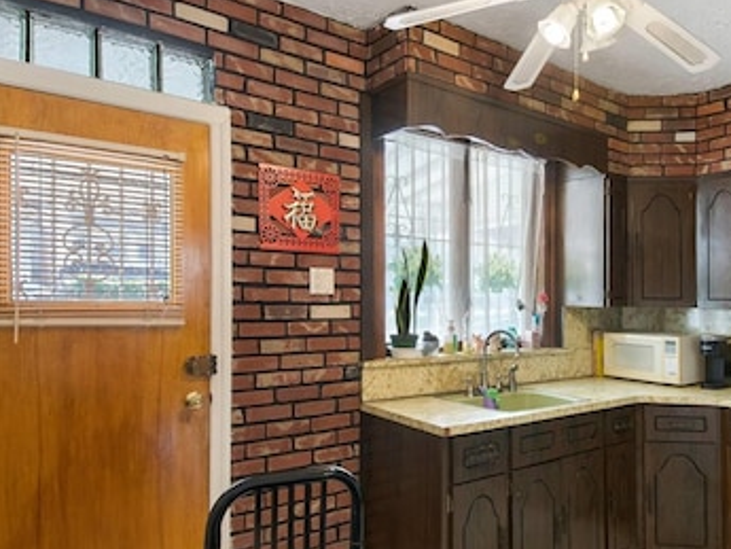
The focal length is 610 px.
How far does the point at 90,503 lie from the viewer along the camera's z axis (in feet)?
7.54

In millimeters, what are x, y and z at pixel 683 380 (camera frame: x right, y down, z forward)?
(1804, 600, 3217)

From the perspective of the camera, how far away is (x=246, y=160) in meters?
2.61

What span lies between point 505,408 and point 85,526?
6.19ft

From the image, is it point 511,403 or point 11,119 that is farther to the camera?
point 511,403

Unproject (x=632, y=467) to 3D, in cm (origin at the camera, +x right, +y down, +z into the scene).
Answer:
(140, 101, 299)

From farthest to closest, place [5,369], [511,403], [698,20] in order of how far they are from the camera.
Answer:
[511,403] > [698,20] > [5,369]

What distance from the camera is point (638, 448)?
118 inches

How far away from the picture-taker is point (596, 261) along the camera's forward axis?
11.6 ft

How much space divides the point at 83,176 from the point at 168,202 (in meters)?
0.28

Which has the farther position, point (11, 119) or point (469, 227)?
point (469, 227)

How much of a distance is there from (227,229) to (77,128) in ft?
1.98

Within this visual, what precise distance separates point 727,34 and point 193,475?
10.0 ft

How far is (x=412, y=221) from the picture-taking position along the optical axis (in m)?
3.25

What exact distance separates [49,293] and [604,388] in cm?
265

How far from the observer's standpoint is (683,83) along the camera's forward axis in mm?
3371

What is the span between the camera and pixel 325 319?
9.14 feet

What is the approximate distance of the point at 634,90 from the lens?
3524 millimetres

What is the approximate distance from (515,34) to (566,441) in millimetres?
1950

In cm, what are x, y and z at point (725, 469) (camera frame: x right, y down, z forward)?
(183, 99, 284)

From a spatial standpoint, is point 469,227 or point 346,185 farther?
point 469,227

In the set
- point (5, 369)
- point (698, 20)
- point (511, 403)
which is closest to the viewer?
point (5, 369)

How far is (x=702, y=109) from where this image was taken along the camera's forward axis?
137 inches
